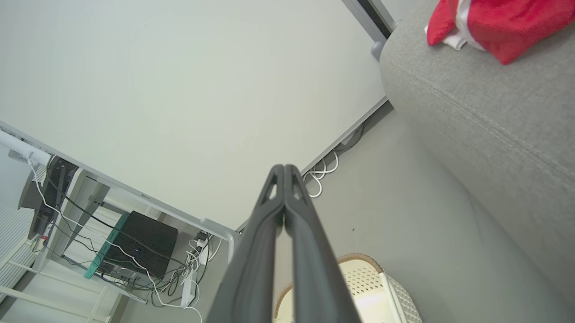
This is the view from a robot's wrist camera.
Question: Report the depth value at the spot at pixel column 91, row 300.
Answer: 2158mm

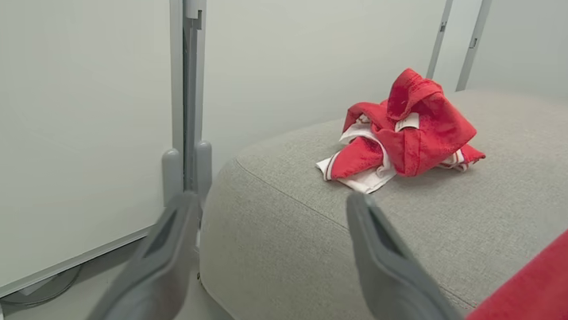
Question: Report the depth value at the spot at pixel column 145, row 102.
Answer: 694mm

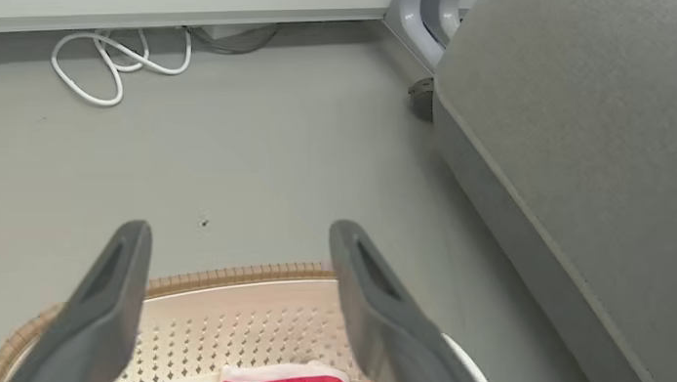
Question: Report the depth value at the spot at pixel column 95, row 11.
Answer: 572mm

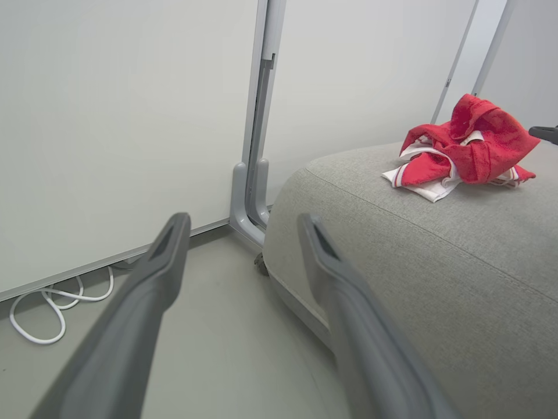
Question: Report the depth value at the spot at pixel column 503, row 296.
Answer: 296mm

